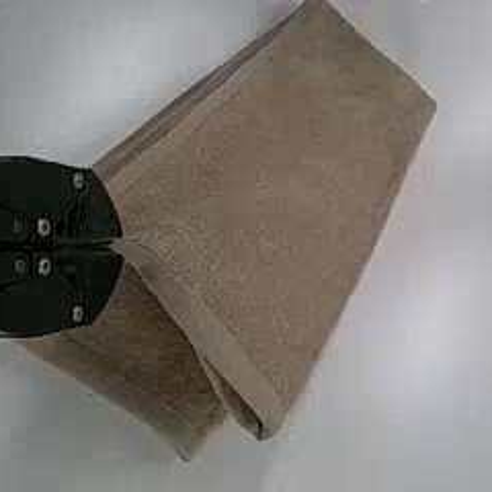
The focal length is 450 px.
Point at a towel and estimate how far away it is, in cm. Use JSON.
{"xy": [281, 175], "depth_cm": 33.1}
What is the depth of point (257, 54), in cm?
37.0
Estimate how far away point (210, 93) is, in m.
0.334
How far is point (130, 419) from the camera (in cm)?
25.0
